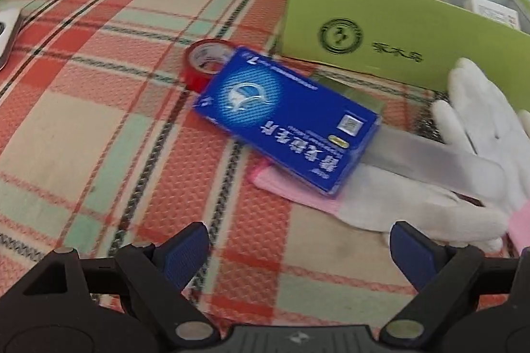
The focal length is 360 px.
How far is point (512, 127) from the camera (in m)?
0.24
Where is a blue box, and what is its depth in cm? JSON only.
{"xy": [286, 124], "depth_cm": 21.1}
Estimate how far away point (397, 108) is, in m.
0.29
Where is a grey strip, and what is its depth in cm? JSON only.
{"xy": [438, 158], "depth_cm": 21.8}
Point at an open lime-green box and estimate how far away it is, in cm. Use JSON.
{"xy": [424, 34], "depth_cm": 26.7}
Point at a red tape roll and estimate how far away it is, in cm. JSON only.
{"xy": [204, 60], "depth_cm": 25.7}
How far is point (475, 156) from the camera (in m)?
0.21
